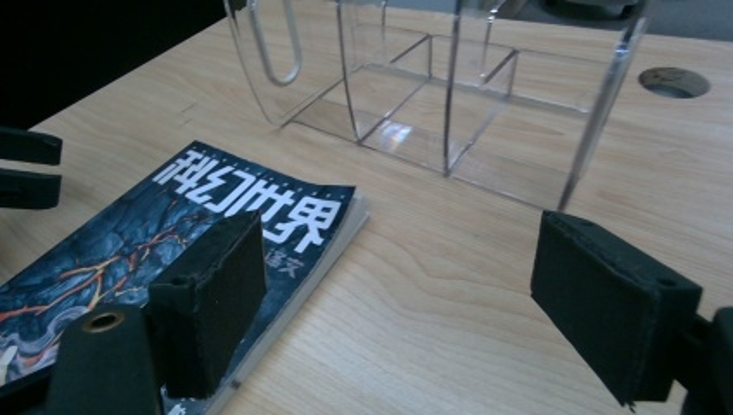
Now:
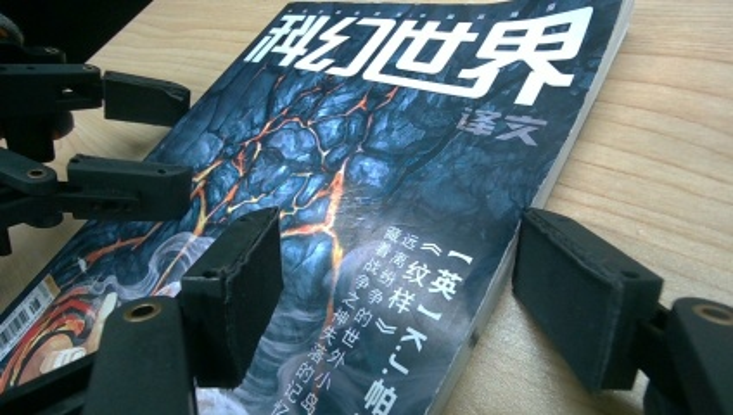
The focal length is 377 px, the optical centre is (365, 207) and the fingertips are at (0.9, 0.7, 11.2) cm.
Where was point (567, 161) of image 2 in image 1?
[316, 288]
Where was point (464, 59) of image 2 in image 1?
[281, 216]
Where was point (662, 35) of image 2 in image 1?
[380, 222]
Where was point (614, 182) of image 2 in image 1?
[330, 303]
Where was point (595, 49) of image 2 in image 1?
[334, 227]
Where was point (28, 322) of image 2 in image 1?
out of view
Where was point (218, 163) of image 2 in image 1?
[116, 258]
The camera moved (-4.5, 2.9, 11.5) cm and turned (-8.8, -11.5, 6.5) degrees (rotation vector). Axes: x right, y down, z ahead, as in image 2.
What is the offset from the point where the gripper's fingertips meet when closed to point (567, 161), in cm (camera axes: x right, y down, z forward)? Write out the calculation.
Match in image 1: (316, 288)
Lens distortion: small
Corrected for the turn = (316, 288) rotated by (8.8, 11.5, -6.5) degrees = (398, 229)
Disparity in x = 398 − 567 = -169 px
Pixels from centre = 398 − 365 = 33 px
Depth = (focal length × move right − pixels from centre × move ahead) / disparity = (377 × (-4.5) − 33 × 11.5) / (-169) = (-1696.5 − 379.5) / (-169) = -2076 / (-169) = 12.3 cm
Right of the camera = (x − centre x) × depth / focal length = (567 − 365) × 12.3 / 377 = 6.6 cm
Down from the camera = (y − centre y) × depth / focal length = (161 − 207) × 12.3 / 377 = -1.5 cm
Offset = (right, down, depth) − fingertips = (6.6, -1.5, 12.3) − (0.9, 0.7, 11.2) = (5.7, -2.2, 1.1) cm
If I closed now, would that point be between the fingertips? no
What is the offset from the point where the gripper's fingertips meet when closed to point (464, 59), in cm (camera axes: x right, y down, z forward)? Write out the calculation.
Match in image 1: (281, 216)
Lens distortion: small
Corrected for the turn = (281, 216) rotated by (8.8, 11.5, -6.5) degrees = (356, 163)
Disparity in x = 356 − 464 = -108 px
Pixels from centre = 356 − 365 = -9 px
Depth = (focal length × move right − pixels from centre × move ahead) / disparity = (377 × (-4.5) − (-9) × 11.5) / (-108) = (-1696.5 − (-103.5)) / (-108) = -1593 / (-108) = 14.8 cm
Right of the camera = (x − centre x) × depth / focal length = (464 − 365) × 14.8 / 377 = 3.9 cm
Down from the camera = (y − centre y) × depth / focal length = (59 − 207) × 14.8 / 377 = -5.8 cm
Offset = (right, down, depth) − fingertips = (3.9, -5.8, 14.8) − (0.9, 0.7, 11.2) = (3.0, -6.5, 3.6) cm
If I closed now, would that point be between the fingertips? no
